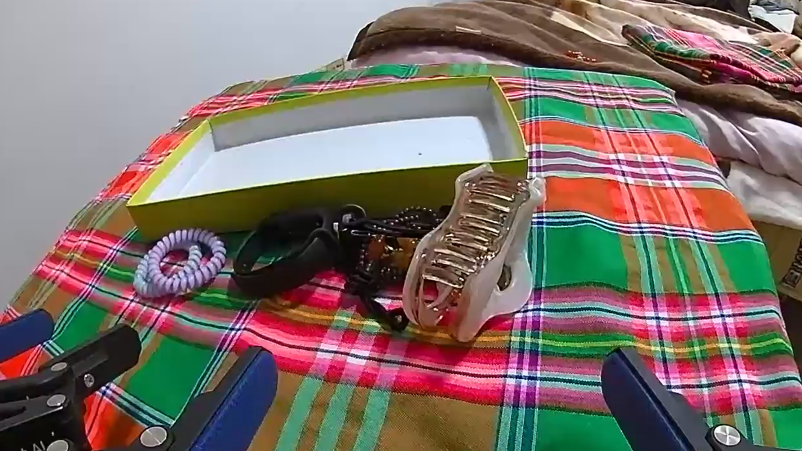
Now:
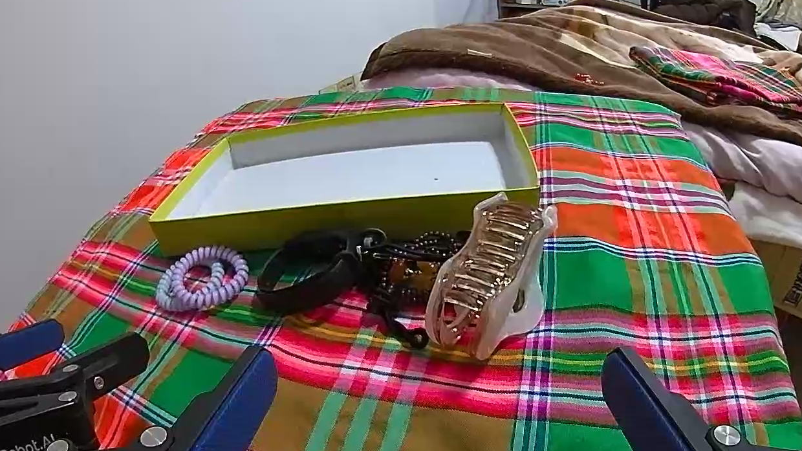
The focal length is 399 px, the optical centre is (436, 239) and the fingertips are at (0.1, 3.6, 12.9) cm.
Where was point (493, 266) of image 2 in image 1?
[476, 240]
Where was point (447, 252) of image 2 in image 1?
[428, 227]
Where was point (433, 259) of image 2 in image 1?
[413, 235]
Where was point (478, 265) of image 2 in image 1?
[460, 240]
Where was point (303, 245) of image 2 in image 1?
[279, 224]
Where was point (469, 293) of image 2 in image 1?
[451, 269]
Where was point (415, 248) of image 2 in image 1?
[395, 224]
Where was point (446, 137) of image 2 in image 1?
[432, 112]
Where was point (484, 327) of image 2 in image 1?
[466, 305]
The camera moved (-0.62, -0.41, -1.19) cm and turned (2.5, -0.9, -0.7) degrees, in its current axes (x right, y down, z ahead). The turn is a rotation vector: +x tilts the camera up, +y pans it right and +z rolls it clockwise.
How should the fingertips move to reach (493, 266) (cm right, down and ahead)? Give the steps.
Same point in image 1: (476, 240)
Lens distortion: small
Without the rotation = (476, 240) rotated by (-2.5, 0.9, 0.7) degrees = (482, 258)
Disparity in x = 482 - 493 = -11 px
Pixels from centre = 482 - 436 = 46 px
Depth = (focal length · move right - pixels from centre · move ahead) / disparity = (399 · (-0.62) - 46 · (-1.19)) / (-11) = (-247.38 - (-54.74)) / (-11) = -192.64 / (-11) = 17.5 cm
Right of the camera = (x - centre x) · depth / focal length = (493 - 436) · 17.5 / 399 = 2.5 cm
Down from the camera = (y - centre y) · depth / focal length = (266 - 239) · 17.5 / 399 = 1.2 cm
Offset = (right, down, depth) - fingertips = (2.5, 1.2, 17.5) - (0.1, 3.6, 12.9) = (2.4, -2.4, 4.6) cm
Would the fingertips close on that exact spot? no
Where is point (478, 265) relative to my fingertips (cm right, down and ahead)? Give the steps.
Same point in image 1: (460, 240)
Lens distortion: small
Without the rotation = (460, 240) rotated by (-2.5, 0.9, 0.7) degrees = (466, 258)
Disparity in x = 466 - 478 = -12 px
Pixels from centre = 466 - 436 = 30 px
Depth = (focal length · move right - pixels from centre · move ahead) / disparity = (399 · (-0.62) - 30 · (-1.19)) / (-12) = (-247.38 - (-35.7)) / (-12) = -211.68 / (-12) = 17.6 cm
Right of the camera = (x - centre x) · depth / focal length = (478 - 436) · 17.6 / 399 = 1.9 cm
Down from the camera = (y - centre y) · depth / focal length = (265 - 239) · 17.6 / 399 = 1.1 cm
Offset = (right, down, depth) - fingertips = (1.9, 1.1, 17.6) - (0.1, 3.6, 12.9) = (1.8, -2.5, 4.7) cm
Would the fingertips close on that exact spot? no
